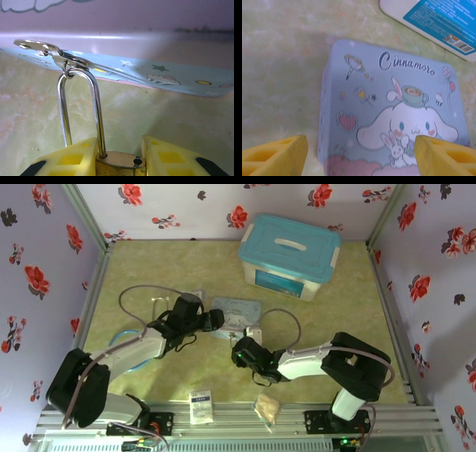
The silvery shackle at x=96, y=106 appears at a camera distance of 8.1 centimeters.
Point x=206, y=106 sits 8.6 centimeters from the camera.
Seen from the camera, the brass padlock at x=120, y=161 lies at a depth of 7.8 centimeters.
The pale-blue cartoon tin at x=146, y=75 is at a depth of 7.0 centimeters.
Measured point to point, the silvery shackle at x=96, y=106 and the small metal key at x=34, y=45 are 4.2 centimeters apart.
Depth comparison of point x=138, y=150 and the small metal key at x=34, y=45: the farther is point x=138, y=150.
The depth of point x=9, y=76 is 17.7 centimeters.
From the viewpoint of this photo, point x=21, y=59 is 17.4 centimeters away.
